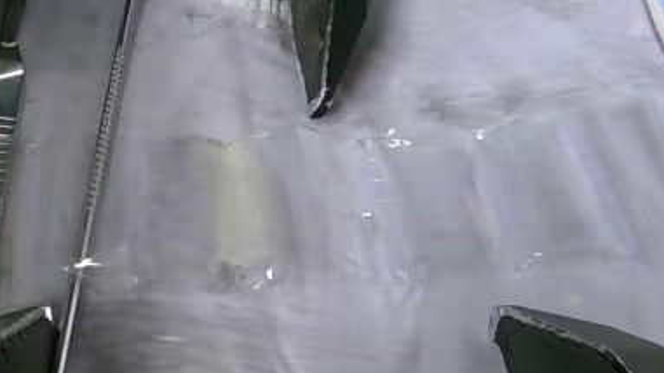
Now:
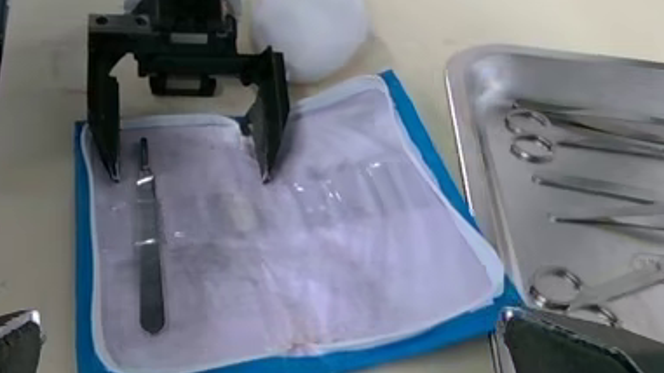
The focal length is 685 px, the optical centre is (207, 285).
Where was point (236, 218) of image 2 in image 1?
[223, 218]
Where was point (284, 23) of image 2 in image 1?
out of view
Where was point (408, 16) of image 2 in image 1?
out of view
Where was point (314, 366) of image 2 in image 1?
out of view
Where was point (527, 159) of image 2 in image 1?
out of view
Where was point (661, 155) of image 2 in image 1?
out of view
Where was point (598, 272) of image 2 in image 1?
out of view
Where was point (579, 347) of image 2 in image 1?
on the gripper
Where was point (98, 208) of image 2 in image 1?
out of view
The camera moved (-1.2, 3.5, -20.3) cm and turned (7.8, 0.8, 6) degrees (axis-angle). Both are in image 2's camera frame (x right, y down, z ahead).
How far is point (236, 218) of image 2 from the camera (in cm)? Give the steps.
Match in image 1: (223, 218)
Lens distortion: small
Corrected for the turn = (223, 218) rotated by (-7.8, -0.8, -6) degrees = (211, 311)
Shift in y = 311 - 218 = 93 px
Pixels from centre = 311 - 285 = 26 px
Depth = (focal length * move down - pixels from centre * move ahead) / shift = (685 * 3.5 - 26 * (-20.3)) / 93 = (2397.5 - (-527.8)) / 93 = 2925.3 / 93 = 31.5 cm
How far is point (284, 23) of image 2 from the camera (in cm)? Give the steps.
Match in image 1: out of view, so can't triangulate
Depth: about 39.7 cm
